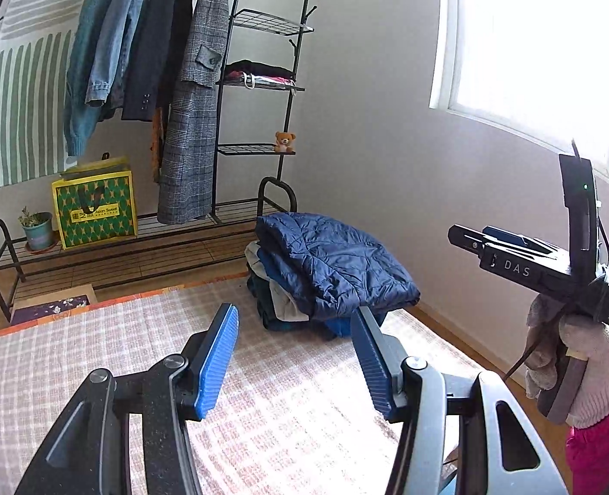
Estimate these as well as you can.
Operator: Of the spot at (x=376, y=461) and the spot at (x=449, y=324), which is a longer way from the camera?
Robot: The spot at (x=449, y=324)
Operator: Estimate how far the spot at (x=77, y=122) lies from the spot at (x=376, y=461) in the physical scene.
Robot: 100.0 cm
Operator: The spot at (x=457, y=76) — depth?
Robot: 87.4 cm
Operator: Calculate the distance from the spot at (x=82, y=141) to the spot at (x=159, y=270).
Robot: 70.6 cm
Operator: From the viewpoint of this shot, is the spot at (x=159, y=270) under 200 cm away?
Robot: Yes
